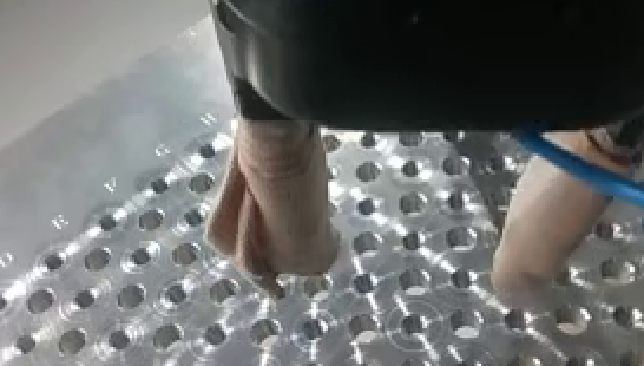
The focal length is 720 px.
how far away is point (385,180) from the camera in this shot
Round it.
Approximately 23 cm.
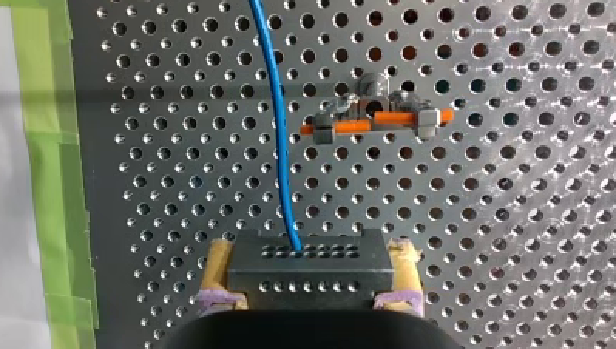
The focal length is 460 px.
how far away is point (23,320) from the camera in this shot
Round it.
Approximately 36 cm.
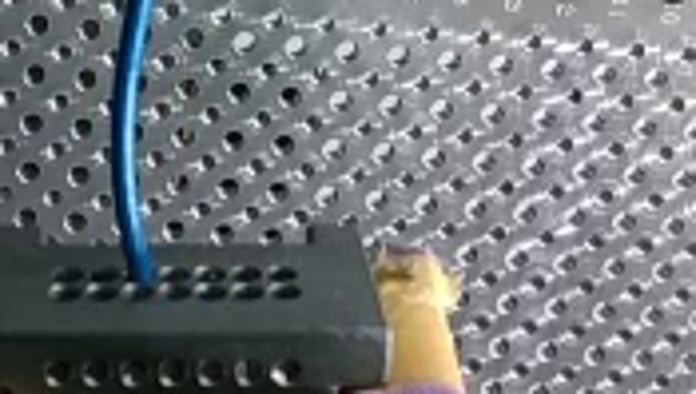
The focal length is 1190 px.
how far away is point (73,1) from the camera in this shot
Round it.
Approximately 42 cm.
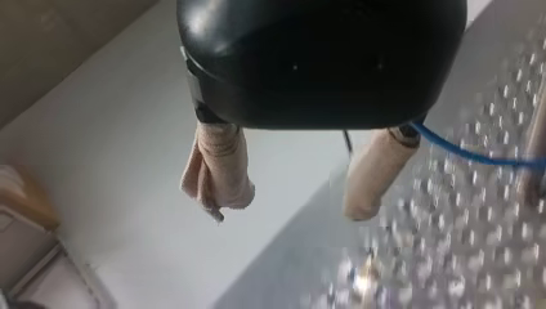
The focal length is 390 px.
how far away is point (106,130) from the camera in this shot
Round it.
Approximately 161 cm.
